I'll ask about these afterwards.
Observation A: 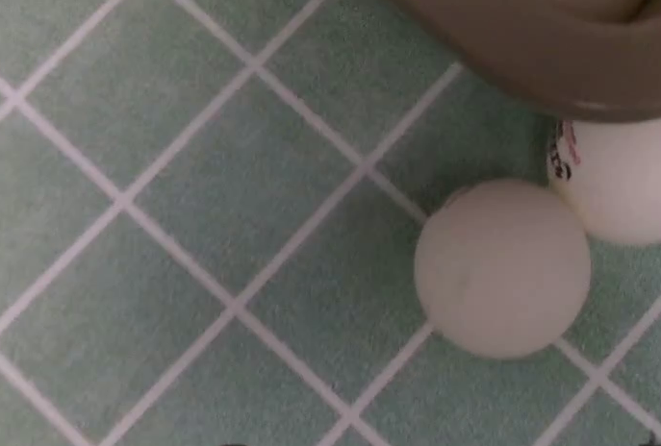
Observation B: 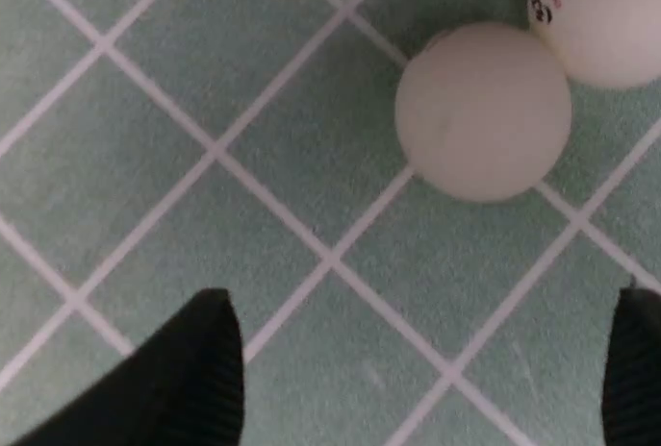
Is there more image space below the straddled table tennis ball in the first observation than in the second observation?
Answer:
No
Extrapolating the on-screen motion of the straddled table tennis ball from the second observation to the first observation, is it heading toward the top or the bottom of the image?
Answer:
The bottom
